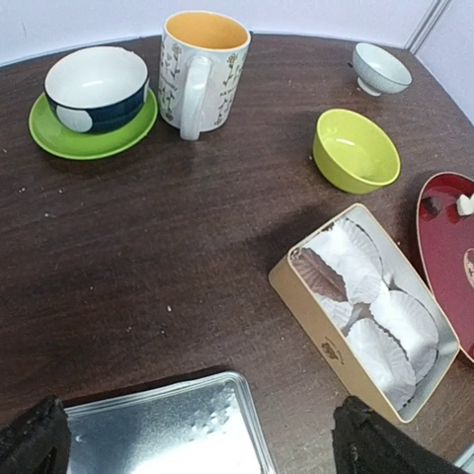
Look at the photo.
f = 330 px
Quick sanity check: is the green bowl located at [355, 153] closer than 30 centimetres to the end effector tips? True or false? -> false
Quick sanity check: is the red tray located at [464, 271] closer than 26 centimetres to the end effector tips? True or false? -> false
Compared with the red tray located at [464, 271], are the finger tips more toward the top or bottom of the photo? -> bottom
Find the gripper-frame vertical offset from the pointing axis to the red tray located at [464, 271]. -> down: 8.7 centimetres
